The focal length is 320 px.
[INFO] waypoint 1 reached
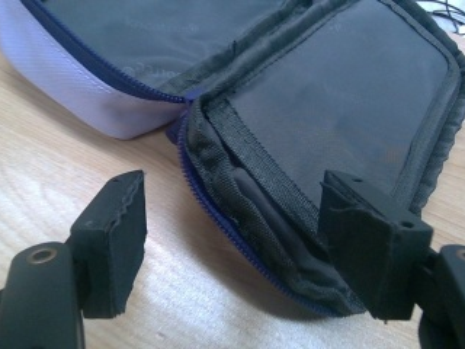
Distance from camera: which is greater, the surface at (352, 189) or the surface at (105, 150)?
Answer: surface at (105, 150)
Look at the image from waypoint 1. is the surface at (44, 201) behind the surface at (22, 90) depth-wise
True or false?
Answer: False.
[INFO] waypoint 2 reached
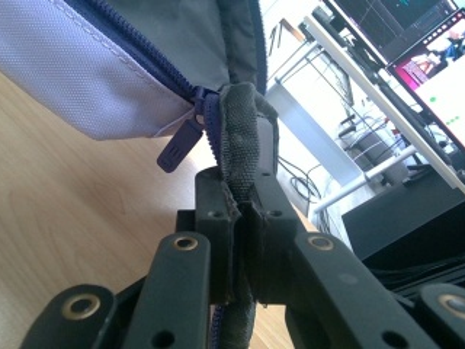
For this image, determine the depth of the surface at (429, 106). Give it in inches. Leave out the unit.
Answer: 64.6
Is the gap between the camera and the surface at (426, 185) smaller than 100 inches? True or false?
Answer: True.
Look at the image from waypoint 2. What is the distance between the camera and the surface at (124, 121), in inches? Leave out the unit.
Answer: 4.0
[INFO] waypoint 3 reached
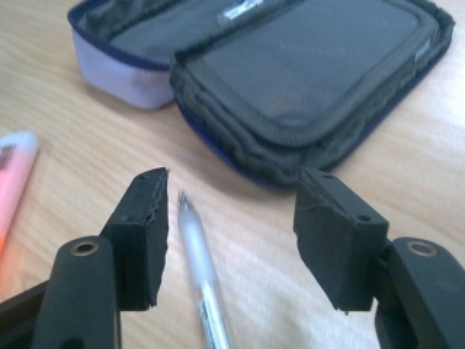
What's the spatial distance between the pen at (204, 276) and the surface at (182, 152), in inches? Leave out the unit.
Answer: 3.4
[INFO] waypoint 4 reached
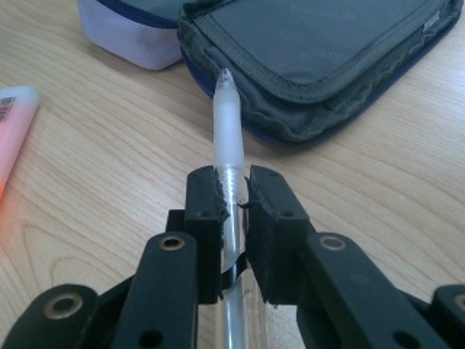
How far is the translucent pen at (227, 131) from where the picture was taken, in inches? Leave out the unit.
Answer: 4.7
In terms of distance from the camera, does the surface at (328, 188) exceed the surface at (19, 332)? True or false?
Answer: True.
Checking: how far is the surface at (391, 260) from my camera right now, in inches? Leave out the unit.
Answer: 5.2
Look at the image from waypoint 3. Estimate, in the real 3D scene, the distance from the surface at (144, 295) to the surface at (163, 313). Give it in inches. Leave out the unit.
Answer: 2.8
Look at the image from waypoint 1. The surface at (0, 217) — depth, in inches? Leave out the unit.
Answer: 4.5
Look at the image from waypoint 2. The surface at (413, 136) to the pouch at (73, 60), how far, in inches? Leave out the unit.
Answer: 58.9
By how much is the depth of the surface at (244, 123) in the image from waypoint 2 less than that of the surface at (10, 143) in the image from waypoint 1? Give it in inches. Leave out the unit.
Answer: 1.5
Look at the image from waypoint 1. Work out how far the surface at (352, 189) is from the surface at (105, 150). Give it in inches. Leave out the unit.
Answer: 4.2
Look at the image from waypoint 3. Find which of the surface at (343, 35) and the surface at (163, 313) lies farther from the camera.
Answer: surface at (343, 35)
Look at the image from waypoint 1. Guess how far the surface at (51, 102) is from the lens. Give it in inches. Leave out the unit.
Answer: 5.8
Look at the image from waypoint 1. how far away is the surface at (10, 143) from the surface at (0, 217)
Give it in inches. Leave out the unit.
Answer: 1.4
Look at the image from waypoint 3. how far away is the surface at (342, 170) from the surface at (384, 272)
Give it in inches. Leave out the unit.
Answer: 4.4
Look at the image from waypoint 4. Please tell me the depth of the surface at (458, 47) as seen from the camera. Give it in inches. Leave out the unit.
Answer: 8.9
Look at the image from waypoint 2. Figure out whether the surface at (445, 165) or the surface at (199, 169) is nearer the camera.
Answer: surface at (199, 169)
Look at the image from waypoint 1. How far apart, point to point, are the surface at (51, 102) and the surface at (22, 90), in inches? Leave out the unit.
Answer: 0.6
